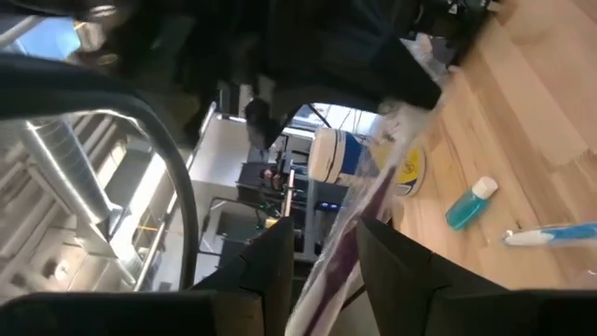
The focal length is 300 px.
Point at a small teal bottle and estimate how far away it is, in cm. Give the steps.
Pixel: (469, 206)
Edge pixels: (449, 225), (496, 181)
Size in the image = √((496 − 449)² + (225 − 181)²) = 64 px
Real size ≈ 9.0 cm
Distance from the camera = focal length × real size / size in the image = 300 × 9.0 / 64 = 42.2 cm
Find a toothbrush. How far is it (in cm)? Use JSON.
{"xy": [554, 234], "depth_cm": 28.7}
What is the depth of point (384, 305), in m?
0.08
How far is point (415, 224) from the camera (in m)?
0.57
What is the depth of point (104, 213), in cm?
287.7
